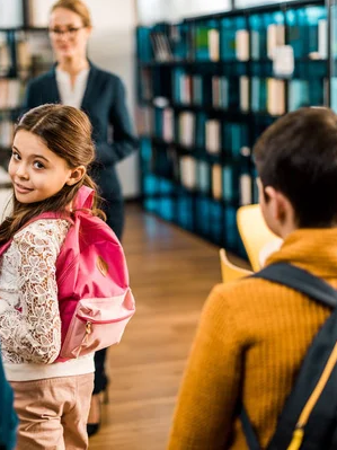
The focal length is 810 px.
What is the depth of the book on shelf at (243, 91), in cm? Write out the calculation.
Opposite edges: (244, 75), (244, 112)
Real span: about 28.2 cm
Span in pixels = 112 - 75 = 37 px
Depth = focal length * real span / span in pixels = 810 * 28.2 / 37 = 617.4 cm
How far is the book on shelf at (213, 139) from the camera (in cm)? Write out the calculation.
Opposite edges: (213, 119), (213, 154)
Real span: about 29.5 cm
Span in pixels = 154 - 119 = 35 px
Depth = focal length * real span / span in pixels = 810 * 29.5 / 35 = 682.7 cm
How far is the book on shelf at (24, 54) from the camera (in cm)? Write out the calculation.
Opposite edges: (23, 40), (24, 71)
Real span: about 30.0 cm
Span in pixels = sqrt((24 - 23)^2 + (71 - 40)^2) = 31 px
Depth = focal length * real span / span in pixels = 810 * 30.0 / 31 = 783.9 cm
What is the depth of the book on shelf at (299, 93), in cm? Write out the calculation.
Opposite edges: (294, 78), (294, 110)
Real span: about 21.0 cm
Span in pixels = 110 - 78 = 32 px
Depth = focal length * real span / span in pixels = 810 * 21.0 / 32 = 531.6 cm
